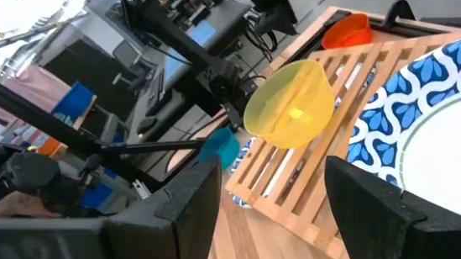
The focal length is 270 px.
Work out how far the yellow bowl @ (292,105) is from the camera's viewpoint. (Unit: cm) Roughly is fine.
About 37 cm.
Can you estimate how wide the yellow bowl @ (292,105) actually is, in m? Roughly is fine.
About 0.10 m.
